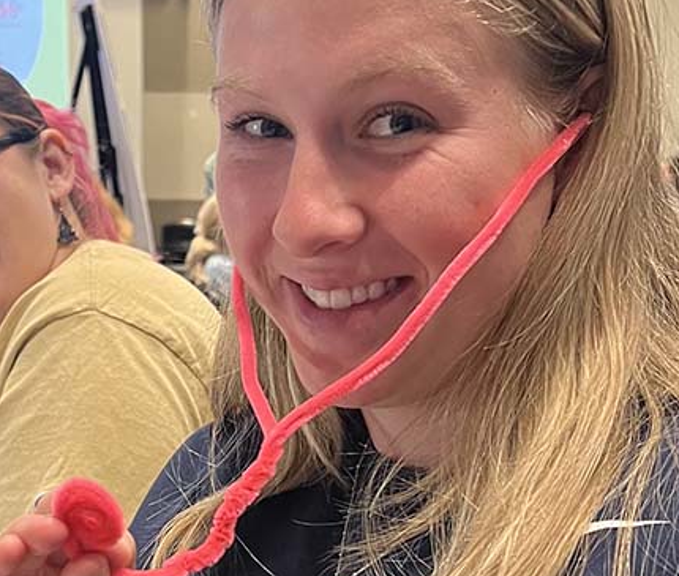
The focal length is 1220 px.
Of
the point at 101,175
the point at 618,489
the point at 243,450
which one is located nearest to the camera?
the point at 618,489

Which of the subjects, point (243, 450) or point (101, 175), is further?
point (101, 175)

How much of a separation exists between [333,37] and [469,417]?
0.79ft

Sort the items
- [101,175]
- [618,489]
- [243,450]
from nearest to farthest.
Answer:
[618,489], [243,450], [101,175]

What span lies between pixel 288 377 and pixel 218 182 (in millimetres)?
216

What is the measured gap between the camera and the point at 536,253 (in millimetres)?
734

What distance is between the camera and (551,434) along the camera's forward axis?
2.23 feet

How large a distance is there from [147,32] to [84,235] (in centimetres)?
738

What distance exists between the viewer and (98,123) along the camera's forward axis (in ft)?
10.6

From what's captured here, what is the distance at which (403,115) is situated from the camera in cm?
70

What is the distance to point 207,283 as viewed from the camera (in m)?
3.90

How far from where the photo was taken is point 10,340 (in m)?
1.36

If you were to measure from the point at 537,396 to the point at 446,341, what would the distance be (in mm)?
64

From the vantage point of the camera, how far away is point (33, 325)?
1.30 meters

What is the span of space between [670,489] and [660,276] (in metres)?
0.17

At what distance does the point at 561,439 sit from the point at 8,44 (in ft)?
25.1

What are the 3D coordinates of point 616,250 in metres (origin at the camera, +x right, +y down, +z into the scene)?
(0.16, -0.02, 0.74)

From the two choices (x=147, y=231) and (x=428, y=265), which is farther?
(x=147, y=231)

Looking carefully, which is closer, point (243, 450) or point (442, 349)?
point (442, 349)

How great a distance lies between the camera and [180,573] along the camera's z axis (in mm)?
669

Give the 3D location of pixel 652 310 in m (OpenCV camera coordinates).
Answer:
(0.19, 0.01, 0.75)

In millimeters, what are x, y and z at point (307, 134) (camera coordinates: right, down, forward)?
(-19, -88, 714)

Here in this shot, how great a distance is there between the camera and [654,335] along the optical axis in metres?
0.74
